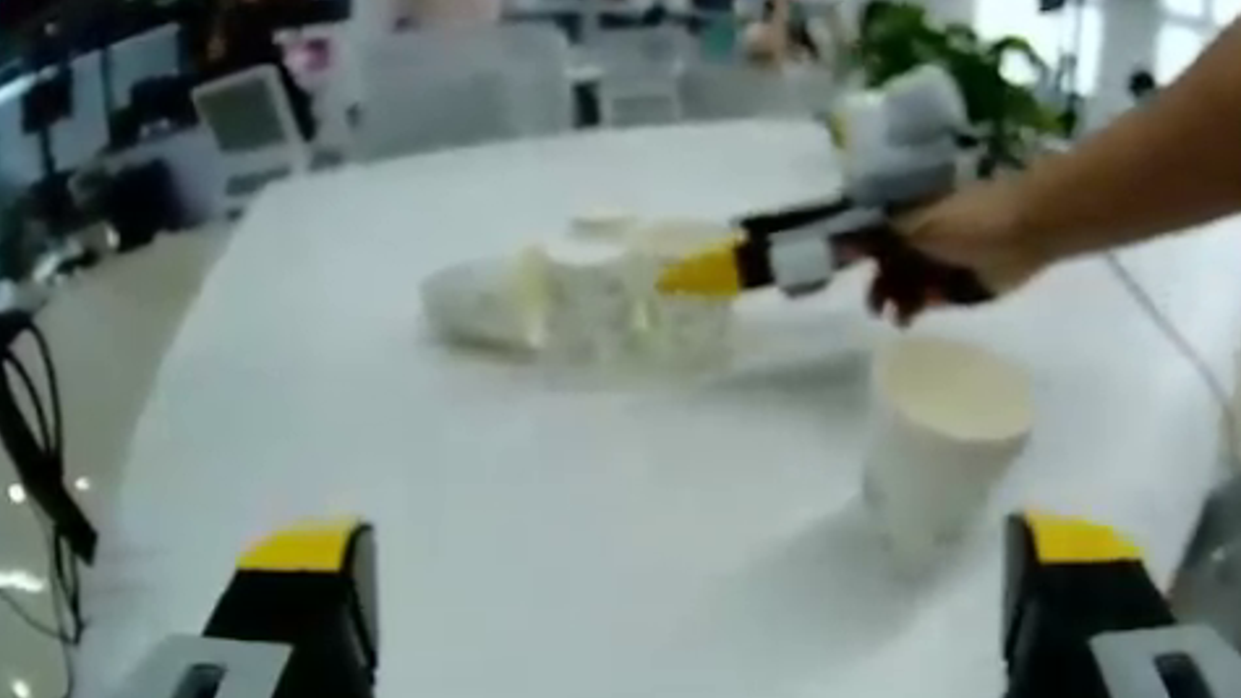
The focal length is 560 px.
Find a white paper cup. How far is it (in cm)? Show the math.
Pixel: (482, 301)
Edges: (483, 262), (483, 346)
Size in pixels = 346 - 262 = 84 px
Actual size ≈ 6.0 cm
Distance = focal length × actual size / size in pixels = 560 × 6.0 / 84 = 40.0 cm
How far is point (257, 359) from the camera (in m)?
0.355
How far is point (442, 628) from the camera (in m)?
0.188
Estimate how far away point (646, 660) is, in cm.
18.4
